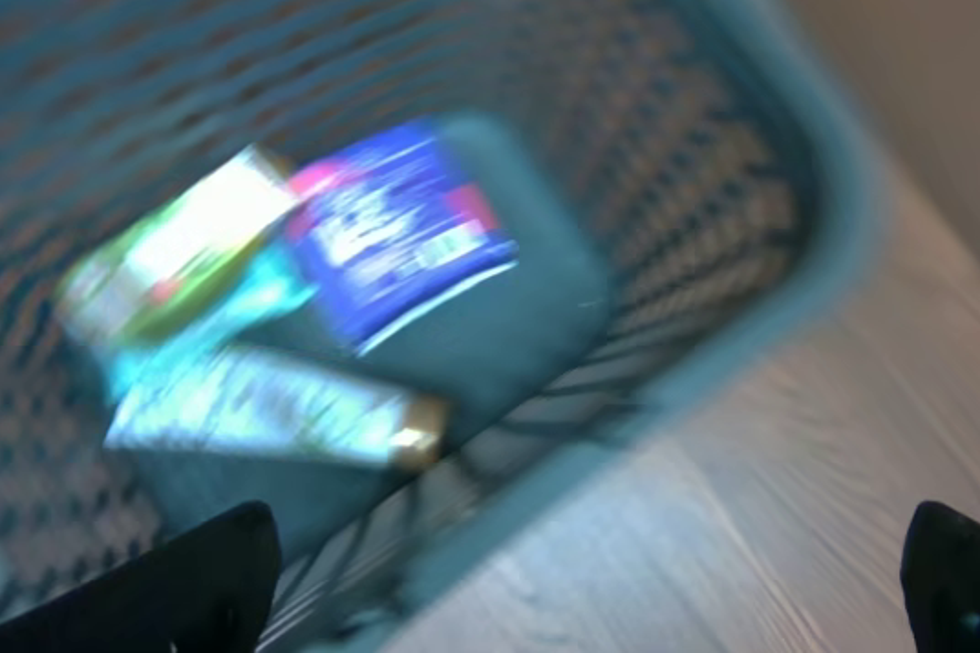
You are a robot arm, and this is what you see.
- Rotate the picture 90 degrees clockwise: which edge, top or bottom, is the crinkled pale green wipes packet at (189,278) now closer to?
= top
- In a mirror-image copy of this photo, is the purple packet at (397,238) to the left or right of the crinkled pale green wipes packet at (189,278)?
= left
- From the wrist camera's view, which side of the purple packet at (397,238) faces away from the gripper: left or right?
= left
